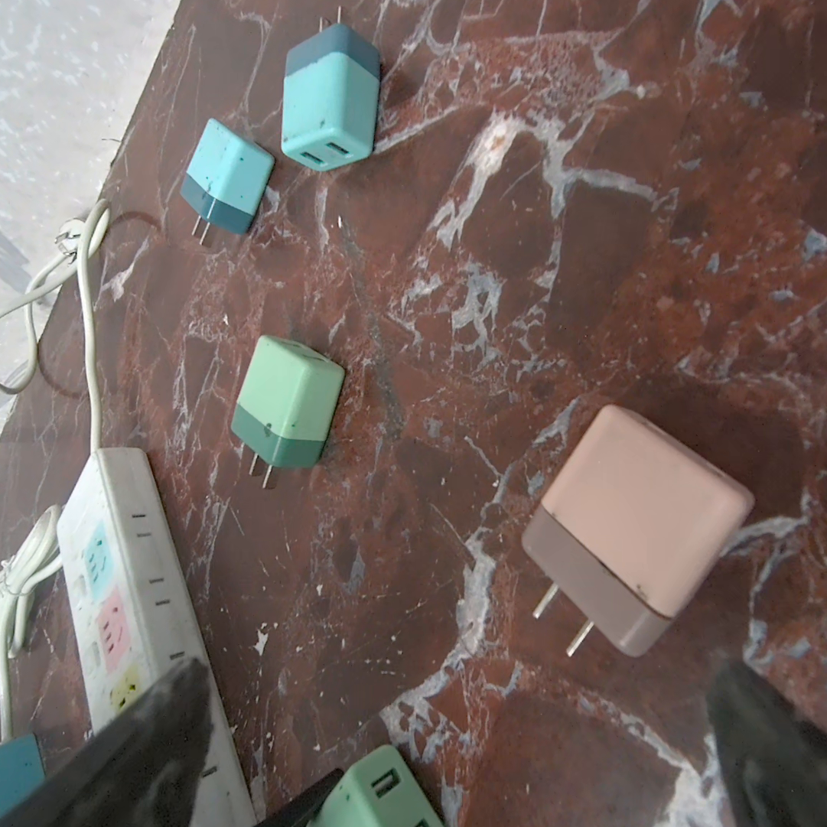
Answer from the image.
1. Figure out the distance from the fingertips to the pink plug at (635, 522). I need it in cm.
~6.0 centimeters
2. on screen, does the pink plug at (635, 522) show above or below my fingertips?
above
